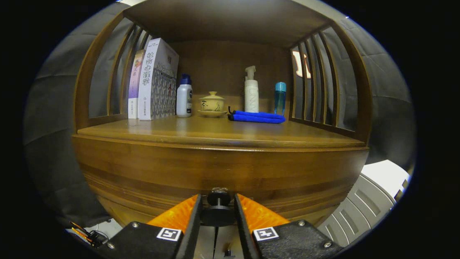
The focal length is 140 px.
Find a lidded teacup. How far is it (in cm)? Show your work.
Location: (212, 103)
Edges: (200, 104), (224, 104)
Size in pixels = 224 - 200 = 24 px
Real size ≈ 6.6 cm
Depth = focal length * real size / size in pixels = 140 * 6.6 / 24 = 38.5 cm
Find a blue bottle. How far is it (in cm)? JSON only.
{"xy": [280, 97], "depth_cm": 36.7}
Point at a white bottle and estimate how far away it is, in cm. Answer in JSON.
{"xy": [184, 96], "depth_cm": 33.6}
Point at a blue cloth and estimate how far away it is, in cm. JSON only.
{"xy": [257, 116], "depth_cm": 32.0}
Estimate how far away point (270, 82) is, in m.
0.45
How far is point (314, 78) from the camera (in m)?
0.28
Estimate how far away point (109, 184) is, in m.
0.16
